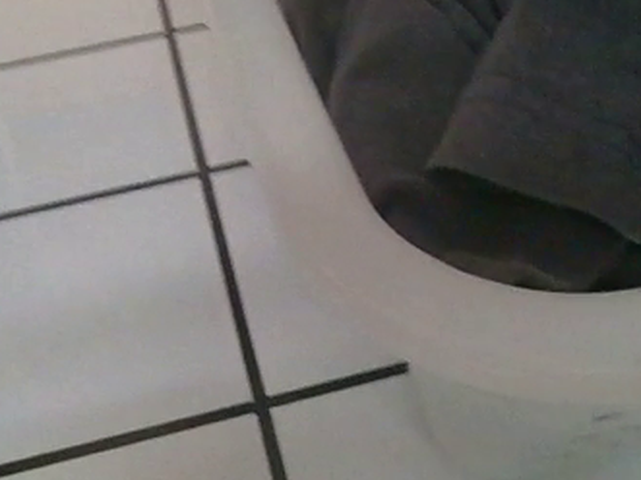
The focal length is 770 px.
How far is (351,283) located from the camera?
9.8 centimetres

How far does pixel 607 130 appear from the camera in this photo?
0.162 metres

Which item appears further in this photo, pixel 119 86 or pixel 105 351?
pixel 119 86

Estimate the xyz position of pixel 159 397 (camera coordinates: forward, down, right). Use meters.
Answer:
(0.207, 0.043, -0.044)

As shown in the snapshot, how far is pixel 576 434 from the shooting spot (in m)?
0.189

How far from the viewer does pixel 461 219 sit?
0.176 metres

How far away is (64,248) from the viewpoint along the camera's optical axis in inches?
9.86

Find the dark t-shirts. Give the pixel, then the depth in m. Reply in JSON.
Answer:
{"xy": [622, 78], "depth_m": 0.163}

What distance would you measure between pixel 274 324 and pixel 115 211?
0.251 ft

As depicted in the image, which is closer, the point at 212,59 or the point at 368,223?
the point at 368,223

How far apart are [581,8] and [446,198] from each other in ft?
0.163

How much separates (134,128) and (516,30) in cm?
16.9

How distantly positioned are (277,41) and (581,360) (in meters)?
0.075

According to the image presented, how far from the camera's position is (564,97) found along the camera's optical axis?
16.4 cm

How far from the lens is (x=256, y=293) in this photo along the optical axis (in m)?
0.231

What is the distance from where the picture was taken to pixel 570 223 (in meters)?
0.169

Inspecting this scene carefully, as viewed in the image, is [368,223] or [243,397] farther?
[243,397]

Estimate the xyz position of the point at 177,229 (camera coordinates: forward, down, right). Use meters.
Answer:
(0.253, -0.003, -0.047)
